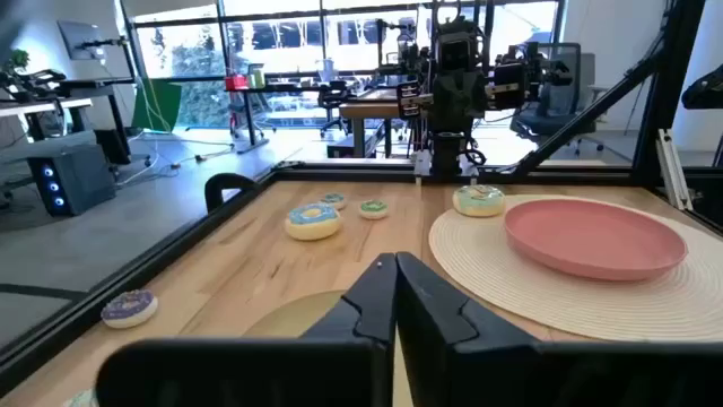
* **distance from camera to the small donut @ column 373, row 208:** 24 in
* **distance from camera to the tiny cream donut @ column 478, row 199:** 23 in
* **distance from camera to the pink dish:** 19 in
